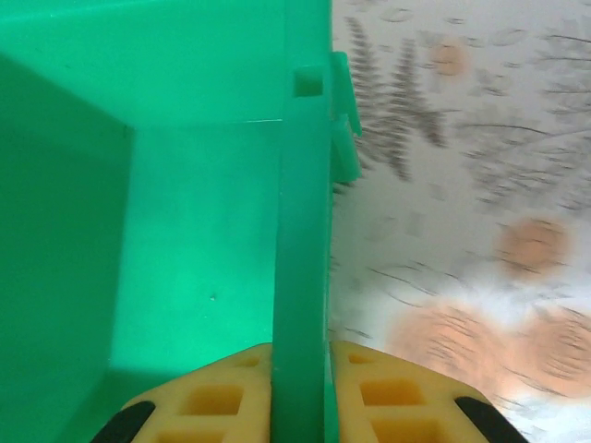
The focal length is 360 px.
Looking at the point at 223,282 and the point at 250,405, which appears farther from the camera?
the point at 223,282

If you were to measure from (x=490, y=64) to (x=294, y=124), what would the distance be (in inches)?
4.46

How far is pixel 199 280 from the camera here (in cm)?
15.6

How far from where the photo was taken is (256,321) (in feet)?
0.488

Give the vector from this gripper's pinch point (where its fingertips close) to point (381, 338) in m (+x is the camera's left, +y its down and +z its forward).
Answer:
(-0.032, 0.011, 0.049)

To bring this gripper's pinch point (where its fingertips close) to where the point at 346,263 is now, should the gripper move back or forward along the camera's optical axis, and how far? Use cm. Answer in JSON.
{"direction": "forward", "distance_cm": 5.5}

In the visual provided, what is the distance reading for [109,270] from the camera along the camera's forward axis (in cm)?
16.0

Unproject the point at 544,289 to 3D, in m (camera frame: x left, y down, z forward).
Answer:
(-0.090, 0.025, 0.130)

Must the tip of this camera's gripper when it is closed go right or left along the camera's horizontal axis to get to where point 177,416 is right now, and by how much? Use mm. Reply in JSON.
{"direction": "left", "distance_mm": 21}

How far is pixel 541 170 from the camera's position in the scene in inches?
5.28

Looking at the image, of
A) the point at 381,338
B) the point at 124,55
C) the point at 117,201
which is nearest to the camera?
the point at 124,55

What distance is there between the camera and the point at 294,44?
7.4 cm

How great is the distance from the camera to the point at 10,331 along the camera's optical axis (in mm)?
122

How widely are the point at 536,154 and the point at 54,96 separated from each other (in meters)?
0.181

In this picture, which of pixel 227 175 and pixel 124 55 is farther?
pixel 227 175

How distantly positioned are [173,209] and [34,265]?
0.181ft

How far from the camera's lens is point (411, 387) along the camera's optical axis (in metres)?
0.069

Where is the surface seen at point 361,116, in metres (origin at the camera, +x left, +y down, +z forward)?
(-0.027, -0.044, 0.153)

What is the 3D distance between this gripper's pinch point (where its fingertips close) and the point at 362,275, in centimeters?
6.0

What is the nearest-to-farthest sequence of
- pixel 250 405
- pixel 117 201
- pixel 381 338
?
pixel 250 405
pixel 381 338
pixel 117 201

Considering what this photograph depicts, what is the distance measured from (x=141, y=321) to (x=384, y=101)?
0.142 meters

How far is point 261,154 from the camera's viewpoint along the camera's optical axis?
0.509 ft

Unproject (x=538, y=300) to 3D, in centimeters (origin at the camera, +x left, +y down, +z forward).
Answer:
(-8.8, 2.9, 13.0)

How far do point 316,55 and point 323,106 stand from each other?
0.011 meters

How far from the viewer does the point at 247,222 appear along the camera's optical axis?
0.154 m

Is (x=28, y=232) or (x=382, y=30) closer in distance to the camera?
(x=28, y=232)

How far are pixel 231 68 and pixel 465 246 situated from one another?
0.107m
